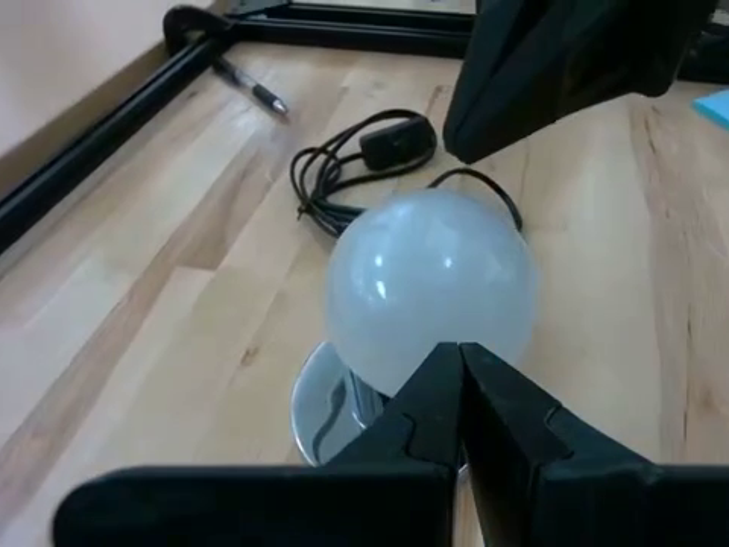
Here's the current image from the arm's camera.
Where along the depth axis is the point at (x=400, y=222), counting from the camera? It's roughly 12.1 cm from the lens.
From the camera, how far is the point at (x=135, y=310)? Somewhere near 30.6 cm.
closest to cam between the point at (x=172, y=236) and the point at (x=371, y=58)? The point at (x=172, y=236) is closer to the camera.
